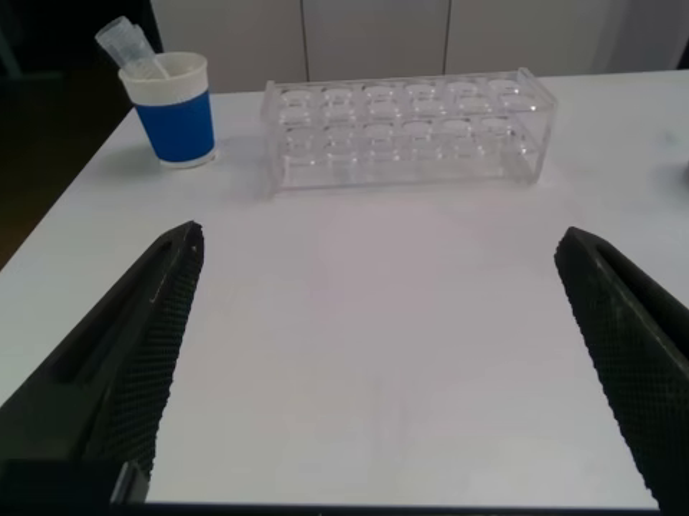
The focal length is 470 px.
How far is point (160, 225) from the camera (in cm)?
38.9
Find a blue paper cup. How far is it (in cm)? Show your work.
Position in the image: (170, 99)
Opposite edges: (158, 57), (202, 163)
Span in the image = sqrt((202 - 158)^2 + (163 - 57)^2) = 115 px
Real span ≈ 10.5 cm
Depth = focal length * real span / span in the image = 470 * 10.5 / 115 = 42.9 cm
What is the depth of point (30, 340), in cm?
30.0
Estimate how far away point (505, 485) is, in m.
0.216
